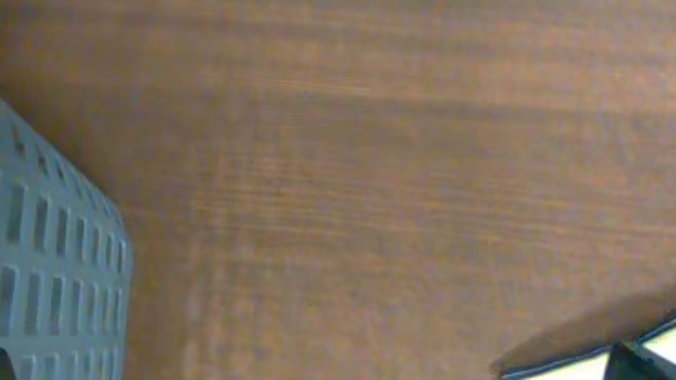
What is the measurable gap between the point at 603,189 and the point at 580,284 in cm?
7.0

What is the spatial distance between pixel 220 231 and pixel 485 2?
0.27 meters

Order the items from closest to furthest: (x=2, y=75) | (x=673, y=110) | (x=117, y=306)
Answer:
(x=117, y=306) < (x=673, y=110) < (x=2, y=75)

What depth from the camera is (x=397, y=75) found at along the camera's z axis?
1.490ft

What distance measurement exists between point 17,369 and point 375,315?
22.9 centimetres

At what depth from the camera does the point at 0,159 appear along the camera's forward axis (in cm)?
23.7

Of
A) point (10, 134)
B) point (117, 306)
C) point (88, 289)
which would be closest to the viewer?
point (10, 134)

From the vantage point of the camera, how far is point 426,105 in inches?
17.59

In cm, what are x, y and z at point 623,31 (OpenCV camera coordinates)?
(21.5, -11.9, 45.0)

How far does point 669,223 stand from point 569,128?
3.65 inches

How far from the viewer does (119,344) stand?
16.06 inches

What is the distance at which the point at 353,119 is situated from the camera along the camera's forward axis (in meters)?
0.45

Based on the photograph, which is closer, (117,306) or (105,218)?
(105,218)

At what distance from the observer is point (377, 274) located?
41.9 cm

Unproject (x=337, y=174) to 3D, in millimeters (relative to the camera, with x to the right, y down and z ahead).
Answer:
(-1, -12, 438)

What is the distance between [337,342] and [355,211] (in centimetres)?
9.3

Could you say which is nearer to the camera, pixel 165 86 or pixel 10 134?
pixel 10 134

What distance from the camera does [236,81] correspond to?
0.46 meters

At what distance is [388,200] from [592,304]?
0.504ft

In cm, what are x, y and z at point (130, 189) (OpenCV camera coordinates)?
(-15.8, -0.1, 44.6)

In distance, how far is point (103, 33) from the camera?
48.0 cm

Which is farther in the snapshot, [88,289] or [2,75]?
[2,75]

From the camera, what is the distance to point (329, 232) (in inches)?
16.88
